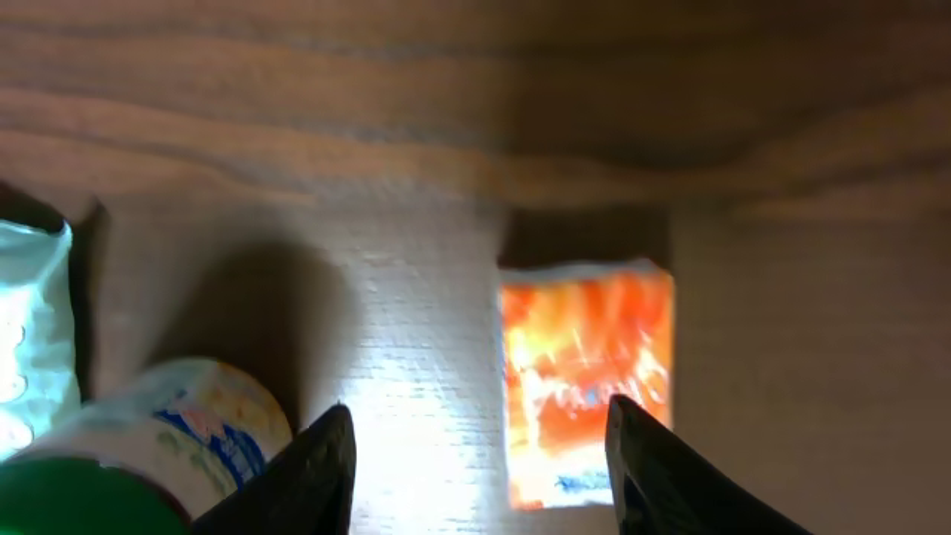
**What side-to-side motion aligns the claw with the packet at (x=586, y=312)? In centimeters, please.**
Right by 3cm

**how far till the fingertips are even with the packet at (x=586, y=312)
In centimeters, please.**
5cm

